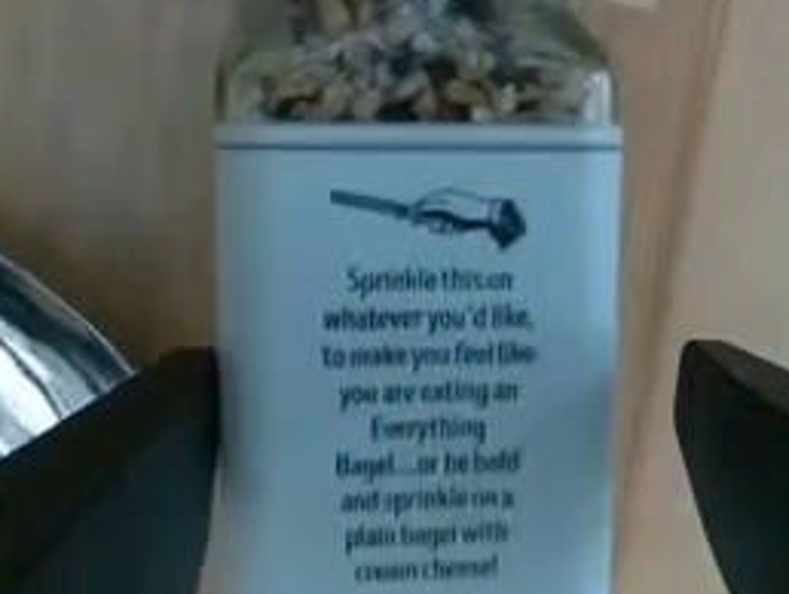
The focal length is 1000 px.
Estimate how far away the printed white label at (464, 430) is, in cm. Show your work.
True span: about 4.0 cm
Opposite edges: (224, 430), (610, 430)
Apparent span = 610 - 224 = 386 px
Depth = focal length * true span / apparent span = 1000 * 4.0 / 386 = 10.4 cm
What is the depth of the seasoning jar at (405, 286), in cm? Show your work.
True span: about 4.0 cm
Opposite edges: (221, 286), (616, 286)
Apparent span = 616 - 221 = 395 px
Depth = focal length * true span / apparent span = 1000 * 4.0 / 395 = 10.1 cm
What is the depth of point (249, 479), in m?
0.102
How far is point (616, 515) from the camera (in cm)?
14.9
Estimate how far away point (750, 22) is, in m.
0.145
